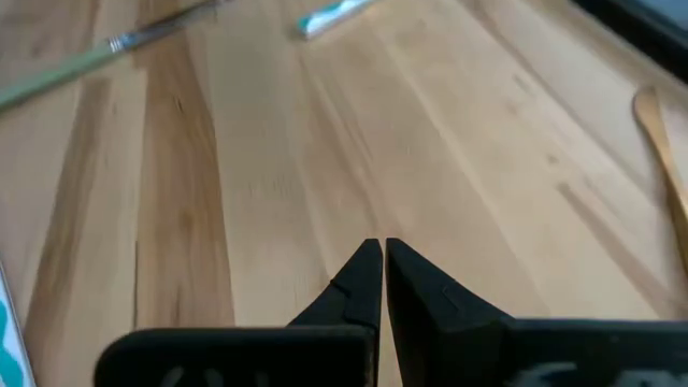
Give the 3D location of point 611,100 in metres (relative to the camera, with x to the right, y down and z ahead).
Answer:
(0.179, -0.064, 0.237)

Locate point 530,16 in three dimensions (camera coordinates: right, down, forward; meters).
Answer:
(0.156, -0.153, 0.300)

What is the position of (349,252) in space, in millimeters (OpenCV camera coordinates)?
(0, 29, 172)

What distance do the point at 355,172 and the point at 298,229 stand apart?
4.7cm

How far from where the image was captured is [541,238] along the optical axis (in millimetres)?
176

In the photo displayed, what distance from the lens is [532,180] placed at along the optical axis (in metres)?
0.197

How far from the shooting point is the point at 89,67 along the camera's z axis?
258mm

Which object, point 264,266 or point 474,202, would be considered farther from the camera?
point 474,202

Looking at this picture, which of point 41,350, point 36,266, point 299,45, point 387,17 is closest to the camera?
point 41,350

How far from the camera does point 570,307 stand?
15.6 cm

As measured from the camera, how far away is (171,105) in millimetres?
234

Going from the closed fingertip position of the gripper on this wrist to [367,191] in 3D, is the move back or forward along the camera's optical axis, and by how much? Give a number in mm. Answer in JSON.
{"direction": "forward", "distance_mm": 84}

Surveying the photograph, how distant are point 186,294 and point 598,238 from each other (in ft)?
0.668

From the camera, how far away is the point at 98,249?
173mm

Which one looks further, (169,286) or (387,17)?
(387,17)

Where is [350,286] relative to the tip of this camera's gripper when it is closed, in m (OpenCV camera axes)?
(-0.010, 0.001, -0.036)

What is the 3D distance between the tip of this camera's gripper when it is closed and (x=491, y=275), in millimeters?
82

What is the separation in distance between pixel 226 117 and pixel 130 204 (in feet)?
0.257

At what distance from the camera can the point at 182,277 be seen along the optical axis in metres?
0.164

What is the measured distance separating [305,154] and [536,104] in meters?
0.159

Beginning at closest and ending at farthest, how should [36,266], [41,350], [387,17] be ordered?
[41,350], [36,266], [387,17]

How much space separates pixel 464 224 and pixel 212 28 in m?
0.256

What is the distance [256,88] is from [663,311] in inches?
10.15

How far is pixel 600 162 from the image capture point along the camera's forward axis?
0.205 meters

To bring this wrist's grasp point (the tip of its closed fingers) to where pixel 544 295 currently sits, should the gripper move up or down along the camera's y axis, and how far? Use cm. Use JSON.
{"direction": "down", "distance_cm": 2.8}

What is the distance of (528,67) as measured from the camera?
25.9cm

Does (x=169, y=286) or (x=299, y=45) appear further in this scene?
(x=299, y=45)
